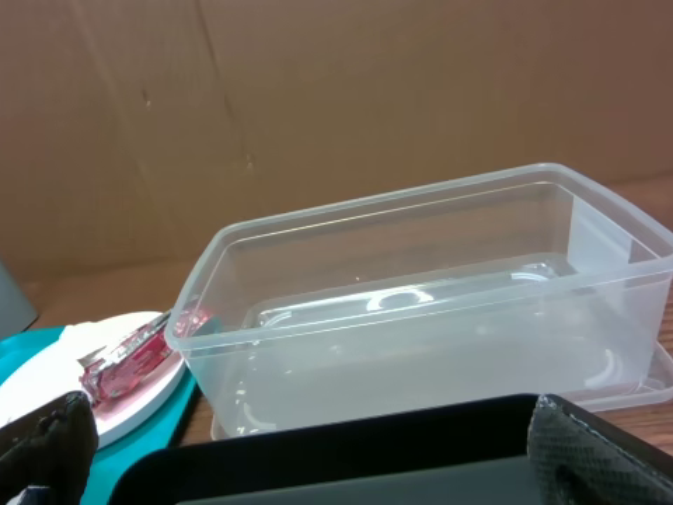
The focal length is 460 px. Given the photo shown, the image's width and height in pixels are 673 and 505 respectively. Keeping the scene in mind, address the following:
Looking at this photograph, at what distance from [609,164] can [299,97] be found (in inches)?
15.37

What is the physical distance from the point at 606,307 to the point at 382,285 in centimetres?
22.2

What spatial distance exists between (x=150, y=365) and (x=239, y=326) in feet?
0.287

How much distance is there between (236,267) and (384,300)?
0.149m

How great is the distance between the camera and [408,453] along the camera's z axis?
28.1cm

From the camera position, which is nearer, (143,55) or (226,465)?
(226,465)

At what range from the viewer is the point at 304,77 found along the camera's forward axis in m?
0.540

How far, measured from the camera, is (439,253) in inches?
17.36

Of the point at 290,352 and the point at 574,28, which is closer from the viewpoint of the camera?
the point at 290,352

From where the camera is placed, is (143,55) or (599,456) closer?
(599,456)

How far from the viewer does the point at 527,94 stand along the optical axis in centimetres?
54.1

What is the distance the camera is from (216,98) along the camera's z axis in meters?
0.556

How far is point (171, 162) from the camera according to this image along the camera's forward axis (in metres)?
0.598

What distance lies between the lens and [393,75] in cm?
53.5

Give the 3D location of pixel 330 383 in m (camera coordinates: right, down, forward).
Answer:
(-0.005, 0.085, 0.295)

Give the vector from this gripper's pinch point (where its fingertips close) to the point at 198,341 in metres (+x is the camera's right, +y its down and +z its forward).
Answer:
(-0.078, 0.020, 0.178)

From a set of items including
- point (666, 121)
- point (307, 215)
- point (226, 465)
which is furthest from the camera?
point (666, 121)

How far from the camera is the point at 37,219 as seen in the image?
651mm

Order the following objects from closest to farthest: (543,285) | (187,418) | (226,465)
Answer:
(543,285), (226,465), (187,418)

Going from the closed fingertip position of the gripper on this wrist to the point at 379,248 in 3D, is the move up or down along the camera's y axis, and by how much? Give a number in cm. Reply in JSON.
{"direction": "up", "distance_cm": 3.8}

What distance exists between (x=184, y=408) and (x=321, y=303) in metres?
0.165

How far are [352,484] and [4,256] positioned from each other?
685 mm

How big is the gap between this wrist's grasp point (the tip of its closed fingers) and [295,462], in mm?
215

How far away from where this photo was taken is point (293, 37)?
520 mm

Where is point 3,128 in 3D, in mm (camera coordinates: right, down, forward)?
(-453, -169, 587)

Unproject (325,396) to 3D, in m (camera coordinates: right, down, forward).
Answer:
(-0.007, 0.095, 0.303)

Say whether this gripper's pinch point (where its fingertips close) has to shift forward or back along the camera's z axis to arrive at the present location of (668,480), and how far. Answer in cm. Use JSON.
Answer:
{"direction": "back", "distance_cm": 3.2}
